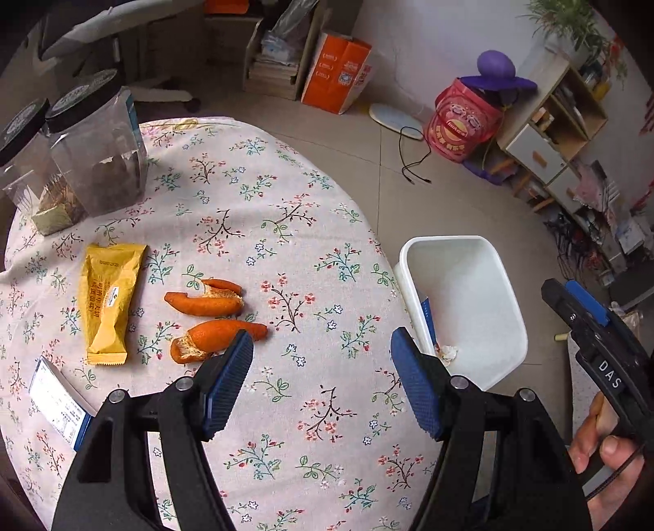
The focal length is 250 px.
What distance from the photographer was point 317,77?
0.751 m

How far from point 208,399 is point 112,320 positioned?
7.23 inches

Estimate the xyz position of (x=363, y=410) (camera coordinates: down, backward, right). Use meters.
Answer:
(0.134, -0.212, 0.040)

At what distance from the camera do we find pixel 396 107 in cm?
103.6

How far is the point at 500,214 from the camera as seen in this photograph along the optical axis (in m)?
0.909

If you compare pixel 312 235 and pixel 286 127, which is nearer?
pixel 312 235

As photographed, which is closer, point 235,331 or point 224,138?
point 235,331

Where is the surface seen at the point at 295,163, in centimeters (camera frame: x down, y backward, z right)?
(-15.0, -32.9, -3.7)

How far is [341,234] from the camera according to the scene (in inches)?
11.28

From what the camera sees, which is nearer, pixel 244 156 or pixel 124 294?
pixel 124 294

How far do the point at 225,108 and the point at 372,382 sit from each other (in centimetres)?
98.1

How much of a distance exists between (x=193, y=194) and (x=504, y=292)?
48.4 centimetres

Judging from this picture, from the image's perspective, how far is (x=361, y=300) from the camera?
10.21 inches

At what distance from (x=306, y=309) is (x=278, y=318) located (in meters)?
0.029

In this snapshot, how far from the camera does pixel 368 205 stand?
0.692 metres

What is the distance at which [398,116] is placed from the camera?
985mm

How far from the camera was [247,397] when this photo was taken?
19.3 centimetres
